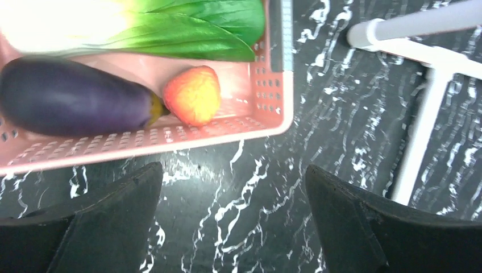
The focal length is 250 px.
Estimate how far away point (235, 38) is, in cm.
24.9
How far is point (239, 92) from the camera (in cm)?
33.2
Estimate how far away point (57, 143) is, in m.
0.248
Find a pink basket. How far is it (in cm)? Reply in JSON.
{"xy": [255, 114], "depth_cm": 32.3}
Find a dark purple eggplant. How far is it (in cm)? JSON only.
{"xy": [66, 99], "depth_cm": 20.2}
